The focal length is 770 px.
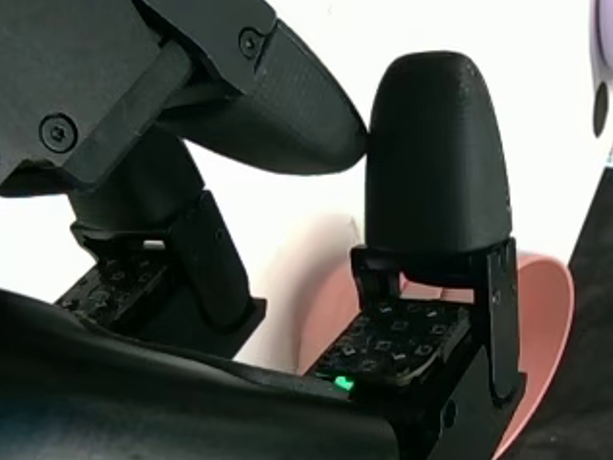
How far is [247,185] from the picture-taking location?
1.099 feet

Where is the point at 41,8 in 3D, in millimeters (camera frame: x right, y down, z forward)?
(-26, -22, 81)

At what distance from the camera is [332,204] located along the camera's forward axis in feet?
1.30

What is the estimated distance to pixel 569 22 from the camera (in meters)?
0.64

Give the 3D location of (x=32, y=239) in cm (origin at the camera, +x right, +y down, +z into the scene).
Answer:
(-8.5, 0.3, 25.4)

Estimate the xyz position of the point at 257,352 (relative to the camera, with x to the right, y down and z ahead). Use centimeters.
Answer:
(-2.2, 5.7, 35.9)

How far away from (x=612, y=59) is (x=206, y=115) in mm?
656

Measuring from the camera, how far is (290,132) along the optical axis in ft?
0.37

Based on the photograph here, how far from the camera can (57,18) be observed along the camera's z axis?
0.270 ft

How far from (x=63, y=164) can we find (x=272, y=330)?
0.29 m

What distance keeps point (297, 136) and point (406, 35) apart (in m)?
0.33

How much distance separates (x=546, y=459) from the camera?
0.87m

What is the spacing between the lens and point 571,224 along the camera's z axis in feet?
2.46

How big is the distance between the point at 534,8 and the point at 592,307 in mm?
502

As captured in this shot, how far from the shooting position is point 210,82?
0.10 meters

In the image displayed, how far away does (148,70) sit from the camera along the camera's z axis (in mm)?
92

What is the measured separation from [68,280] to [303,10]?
0.530 ft

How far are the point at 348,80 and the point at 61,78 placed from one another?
0.31 m
